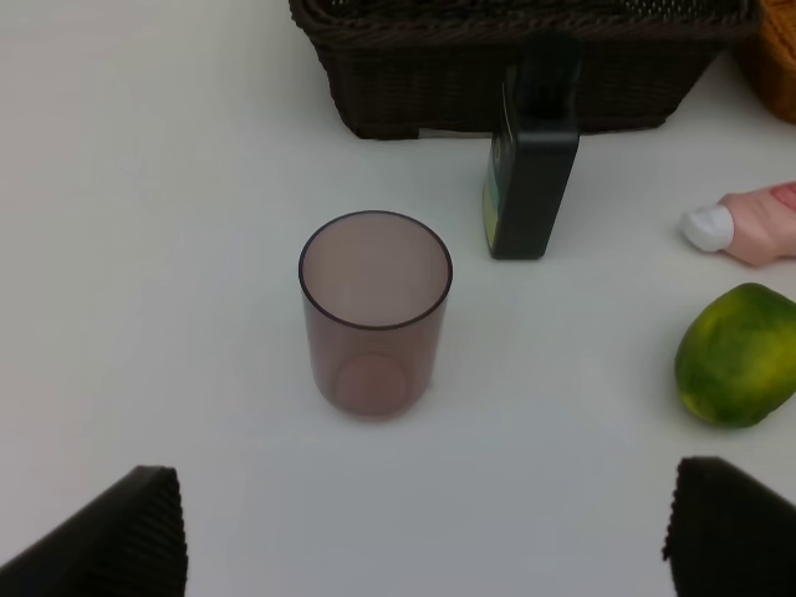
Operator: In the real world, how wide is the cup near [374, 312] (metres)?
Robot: about 0.070 m
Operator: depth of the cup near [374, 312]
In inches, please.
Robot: about 15.9 in
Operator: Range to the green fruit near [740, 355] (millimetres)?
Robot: about 395 mm
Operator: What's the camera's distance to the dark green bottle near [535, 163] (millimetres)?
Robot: about 429 mm
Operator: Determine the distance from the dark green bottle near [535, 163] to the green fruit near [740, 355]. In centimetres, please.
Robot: about 15.0 cm
